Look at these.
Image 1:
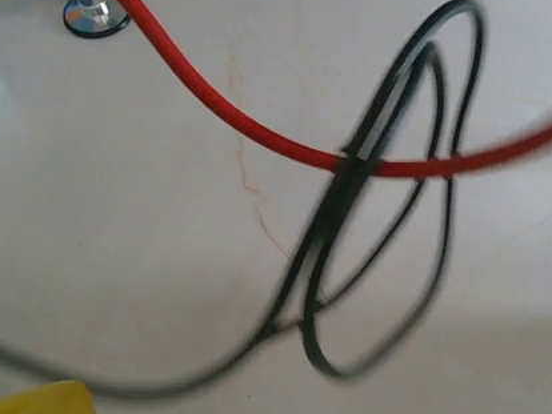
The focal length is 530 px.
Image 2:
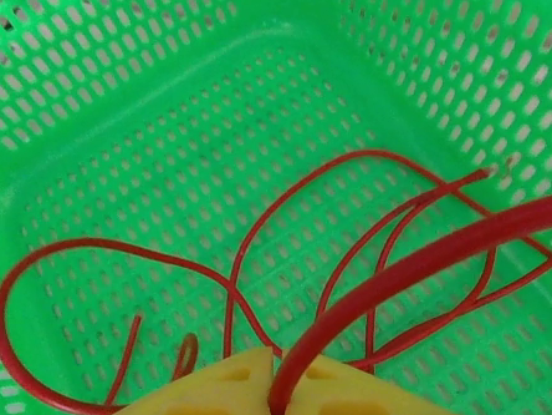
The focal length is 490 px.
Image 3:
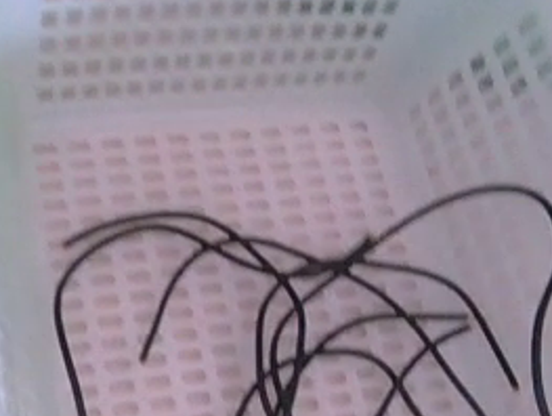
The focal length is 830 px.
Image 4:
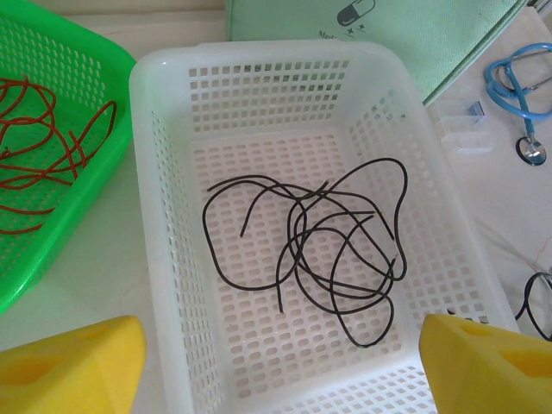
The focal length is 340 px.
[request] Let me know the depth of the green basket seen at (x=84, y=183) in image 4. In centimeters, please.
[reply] The camera's distance to the green basket seen at (x=84, y=183) in image 4 comes out to 24.8 centimeters.
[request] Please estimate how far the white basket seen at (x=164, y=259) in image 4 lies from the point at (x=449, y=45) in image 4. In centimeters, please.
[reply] The real-world distance between the white basket seen at (x=164, y=259) in image 4 and the point at (x=449, y=45) in image 4 is approximately 32.7 centimeters.
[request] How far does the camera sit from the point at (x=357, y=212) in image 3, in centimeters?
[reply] From where the picture was taken, the point at (x=357, y=212) in image 3 is about 40.8 centimeters away.
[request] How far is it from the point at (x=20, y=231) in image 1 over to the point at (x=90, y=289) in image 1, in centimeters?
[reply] The point at (x=20, y=231) in image 1 and the point at (x=90, y=289) in image 1 are 5.3 centimeters apart.
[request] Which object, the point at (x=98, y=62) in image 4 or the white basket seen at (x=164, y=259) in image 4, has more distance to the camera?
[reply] Out of the point at (x=98, y=62) in image 4 and the white basket seen at (x=164, y=259) in image 4, the one further from the camera is the point at (x=98, y=62) in image 4.
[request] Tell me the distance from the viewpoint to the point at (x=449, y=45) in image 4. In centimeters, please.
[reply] The camera depth at the point at (x=449, y=45) in image 4 is 32.8 centimeters.
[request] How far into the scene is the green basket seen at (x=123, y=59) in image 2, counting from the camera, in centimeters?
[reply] The green basket seen at (x=123, y=59) in image 2 is at a depth of 23.5 centimeters.
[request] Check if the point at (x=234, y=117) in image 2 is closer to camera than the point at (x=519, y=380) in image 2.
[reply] No
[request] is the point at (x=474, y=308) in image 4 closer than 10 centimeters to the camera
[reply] No
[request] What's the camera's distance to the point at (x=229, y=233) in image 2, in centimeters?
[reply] The range from the camera to the point at (x=229, y=233) in image 2 is 21.9 centimeters.
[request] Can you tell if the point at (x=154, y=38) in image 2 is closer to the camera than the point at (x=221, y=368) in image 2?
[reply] No
